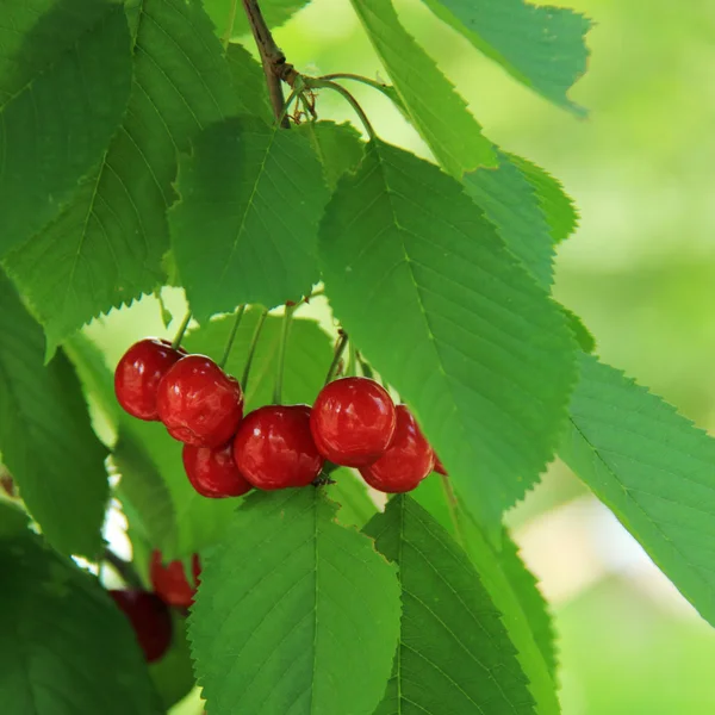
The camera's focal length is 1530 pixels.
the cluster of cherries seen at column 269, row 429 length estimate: 8.1 cm
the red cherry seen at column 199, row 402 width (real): 2.3 cm
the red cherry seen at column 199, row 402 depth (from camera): 37.0 cm
